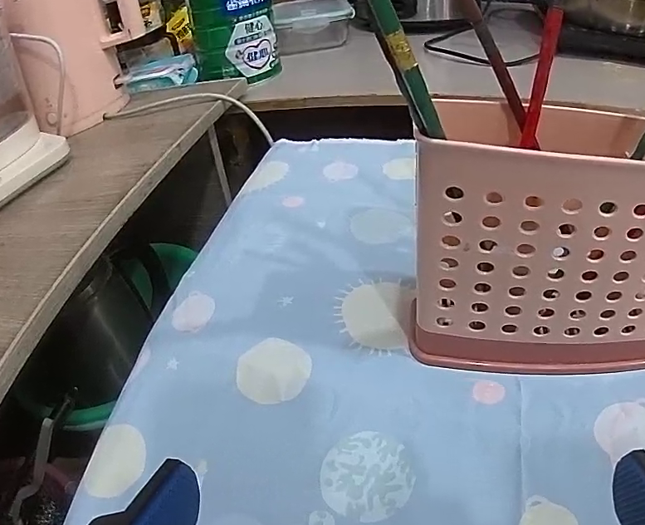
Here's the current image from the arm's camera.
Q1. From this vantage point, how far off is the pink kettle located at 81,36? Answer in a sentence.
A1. The distance between the camera and the pink kettle located at 81,36 comes out to 56.2cm.

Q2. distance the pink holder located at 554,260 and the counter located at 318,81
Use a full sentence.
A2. The 3D distance between the pink holder located at 554,260 and the counter located at 318,81 comes to 52.7cm.

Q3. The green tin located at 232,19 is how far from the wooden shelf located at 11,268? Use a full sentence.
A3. Measured in 3D, the distance from the wooden shelf located at 11,268 to the green tin located at 232,19 is 44.5cm.

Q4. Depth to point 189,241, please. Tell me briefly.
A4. Measured from the camera, point 189,241 is 80.0cm away.

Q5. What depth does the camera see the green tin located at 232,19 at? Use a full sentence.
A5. In this image, the depth of the green tin located at 232,19 is roughly 64.4cm.

